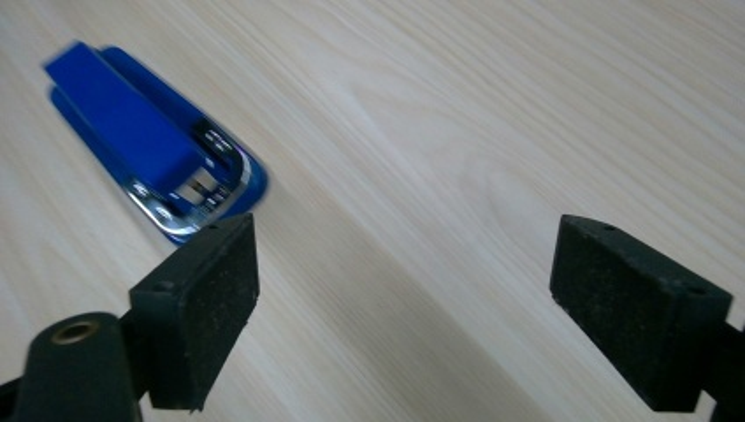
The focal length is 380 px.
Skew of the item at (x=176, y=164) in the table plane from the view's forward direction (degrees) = 45
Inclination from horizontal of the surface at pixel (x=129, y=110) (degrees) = 4
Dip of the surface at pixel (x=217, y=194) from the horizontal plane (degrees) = 26
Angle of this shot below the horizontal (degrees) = 71
